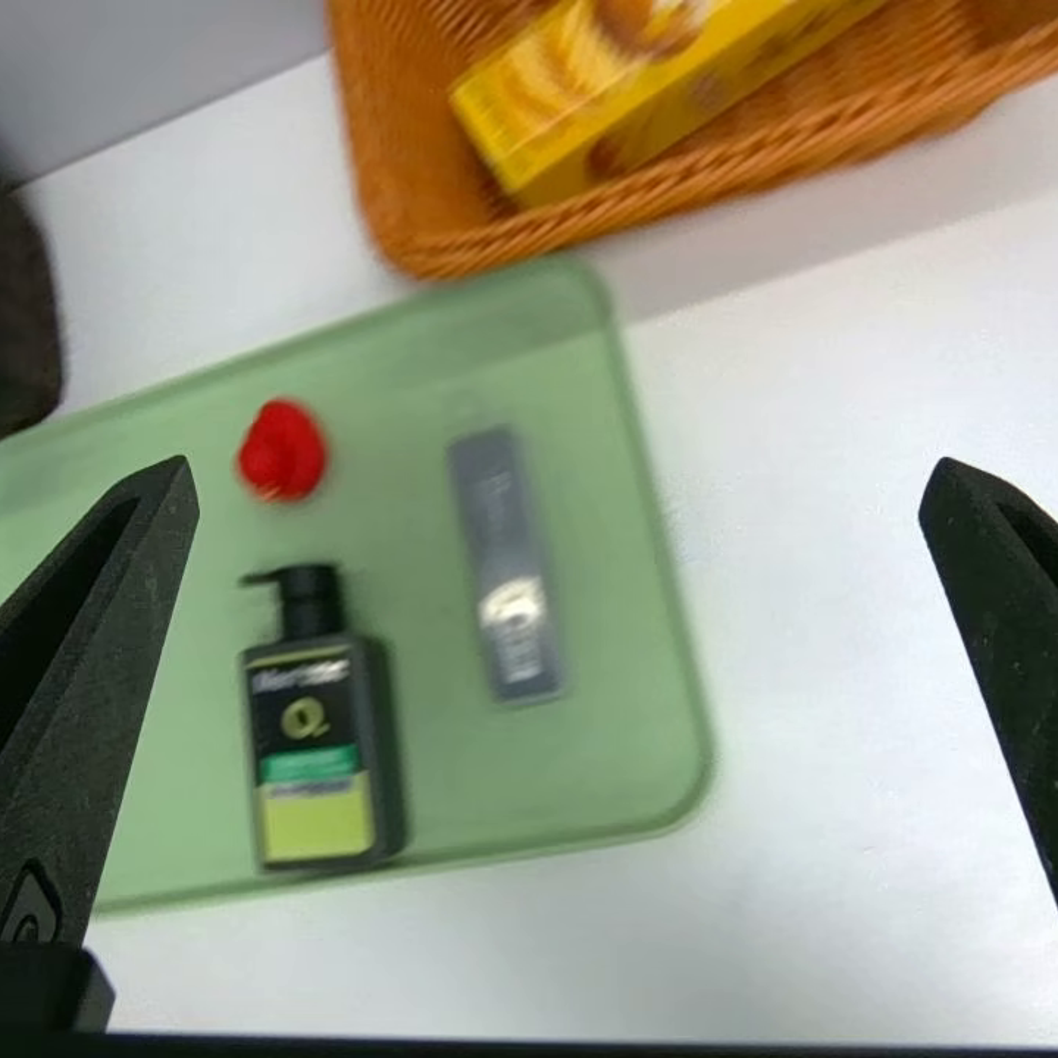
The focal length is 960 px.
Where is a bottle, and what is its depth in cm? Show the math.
Position in the image: (318, 688)
Edges: (305, 565), (333, 868)
Apparent size = √((333 − 305)² + (868 − 565)²) = 304 px
True size ≈ 13.5 cm
Depth = focal length × true size / apparent size = 960 × 13.5 / 304 = 42.6 cm
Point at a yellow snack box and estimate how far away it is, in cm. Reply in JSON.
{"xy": [623, 71], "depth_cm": 38.5}
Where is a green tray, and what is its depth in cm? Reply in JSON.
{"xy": [565, 773], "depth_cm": 42.0}
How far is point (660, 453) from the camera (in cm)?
43.1
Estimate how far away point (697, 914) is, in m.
0.395
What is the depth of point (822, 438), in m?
0.408
